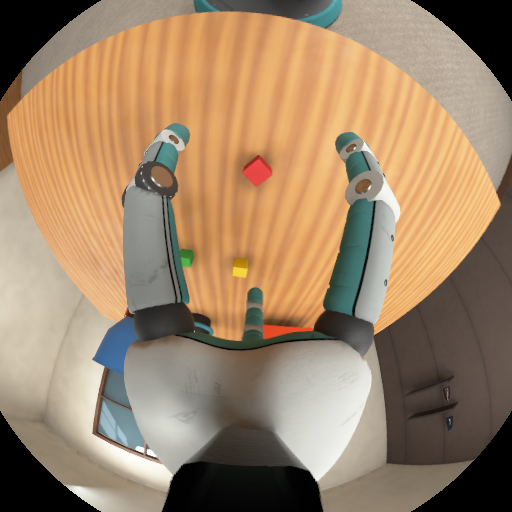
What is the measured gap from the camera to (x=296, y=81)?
14.8cm

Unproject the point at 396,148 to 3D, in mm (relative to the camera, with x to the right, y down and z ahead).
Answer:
(224, -171, 189)

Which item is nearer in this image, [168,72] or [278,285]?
[168,72]

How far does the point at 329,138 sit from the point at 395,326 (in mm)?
3171

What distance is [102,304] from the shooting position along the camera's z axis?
0.677m

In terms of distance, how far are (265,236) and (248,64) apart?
0.947 ft

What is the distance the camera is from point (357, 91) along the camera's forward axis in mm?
142

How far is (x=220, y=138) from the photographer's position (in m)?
0.212

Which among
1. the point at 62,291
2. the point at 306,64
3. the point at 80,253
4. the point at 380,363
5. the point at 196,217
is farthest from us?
the point at 380,363

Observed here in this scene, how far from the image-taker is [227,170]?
0.813 ft

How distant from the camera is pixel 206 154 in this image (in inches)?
9.01

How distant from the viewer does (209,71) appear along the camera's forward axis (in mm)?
139

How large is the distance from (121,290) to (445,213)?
3.341 feet

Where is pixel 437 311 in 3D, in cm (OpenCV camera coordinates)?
(239.0, 73.1, 142.6)

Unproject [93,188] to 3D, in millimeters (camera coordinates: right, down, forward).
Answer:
(-342, -142, 251)

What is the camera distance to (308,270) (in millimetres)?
402

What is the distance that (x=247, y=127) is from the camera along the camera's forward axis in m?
0.200

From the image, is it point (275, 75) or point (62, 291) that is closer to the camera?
point (275, 75)

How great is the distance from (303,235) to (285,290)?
0.184 meters

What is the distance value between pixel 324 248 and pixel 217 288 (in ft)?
0.947

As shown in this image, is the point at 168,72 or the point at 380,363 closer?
the point at 168,72

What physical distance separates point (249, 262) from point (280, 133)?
263 millimetres

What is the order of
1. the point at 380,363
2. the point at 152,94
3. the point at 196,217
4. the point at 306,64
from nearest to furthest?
1. the point at 306,64
2. the point at 152,94
3. the point at 196,217
4. the point at 380,363
